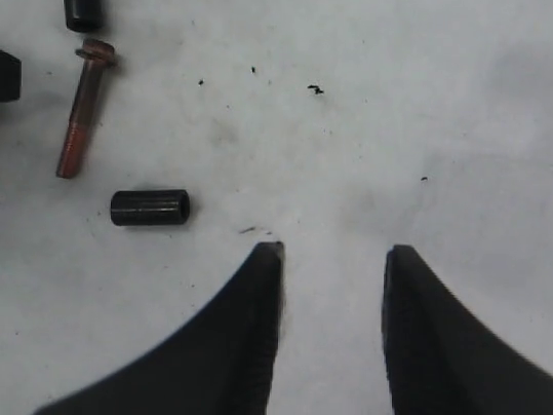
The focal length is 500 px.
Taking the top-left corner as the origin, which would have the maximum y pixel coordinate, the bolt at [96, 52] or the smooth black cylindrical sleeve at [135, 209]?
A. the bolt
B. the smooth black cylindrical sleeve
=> B
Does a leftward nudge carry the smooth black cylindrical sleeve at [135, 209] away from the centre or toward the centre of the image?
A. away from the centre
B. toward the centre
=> A
